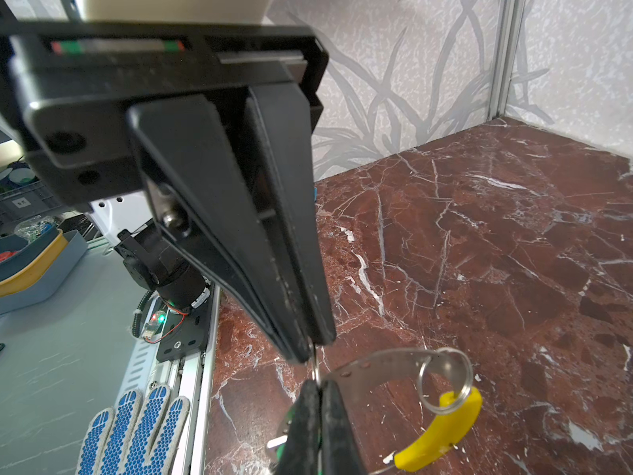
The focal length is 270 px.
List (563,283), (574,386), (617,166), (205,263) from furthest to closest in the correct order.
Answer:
(617,166), (563,283), (574,386), (205,263)

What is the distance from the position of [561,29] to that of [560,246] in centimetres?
44.5

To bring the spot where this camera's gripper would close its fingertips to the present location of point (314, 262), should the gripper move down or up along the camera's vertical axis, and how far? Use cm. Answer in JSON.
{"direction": "up", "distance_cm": 4.4}

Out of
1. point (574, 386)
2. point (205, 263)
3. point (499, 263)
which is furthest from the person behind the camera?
point (499, 263)

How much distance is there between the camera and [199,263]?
10.5 centimetres

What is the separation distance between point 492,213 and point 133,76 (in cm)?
48.2

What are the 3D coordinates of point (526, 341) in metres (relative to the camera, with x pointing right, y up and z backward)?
(0.221, -0.102, -0.280)

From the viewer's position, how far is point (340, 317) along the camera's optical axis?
35.6cm

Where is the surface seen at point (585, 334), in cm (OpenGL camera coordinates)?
(27.3, -9.2, -27.0)

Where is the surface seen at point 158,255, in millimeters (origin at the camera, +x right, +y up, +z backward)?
(-204, -22, -345)

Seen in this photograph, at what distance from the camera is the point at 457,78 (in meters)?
0.658

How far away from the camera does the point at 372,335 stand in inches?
12.86

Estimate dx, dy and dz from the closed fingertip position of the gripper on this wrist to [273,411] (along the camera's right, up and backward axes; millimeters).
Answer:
(-46, -127, -196)

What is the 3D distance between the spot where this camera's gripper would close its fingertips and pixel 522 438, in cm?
24.5

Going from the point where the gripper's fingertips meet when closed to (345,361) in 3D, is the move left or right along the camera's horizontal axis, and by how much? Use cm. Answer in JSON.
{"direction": "right", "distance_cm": 3.5}

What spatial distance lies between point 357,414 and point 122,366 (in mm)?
339

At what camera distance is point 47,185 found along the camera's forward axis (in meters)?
0.082

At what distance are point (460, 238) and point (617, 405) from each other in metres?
0.225

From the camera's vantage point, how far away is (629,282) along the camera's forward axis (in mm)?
298

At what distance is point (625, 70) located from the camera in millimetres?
447

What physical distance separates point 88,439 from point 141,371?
0.080 m

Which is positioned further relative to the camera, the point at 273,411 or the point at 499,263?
the point at 499,263

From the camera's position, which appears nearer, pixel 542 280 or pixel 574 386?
pixel 574 386

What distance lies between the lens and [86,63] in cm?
6.5

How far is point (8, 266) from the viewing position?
1.677 feet

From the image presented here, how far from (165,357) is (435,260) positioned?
397 millimetres

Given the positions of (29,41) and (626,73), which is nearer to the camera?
(29,41)
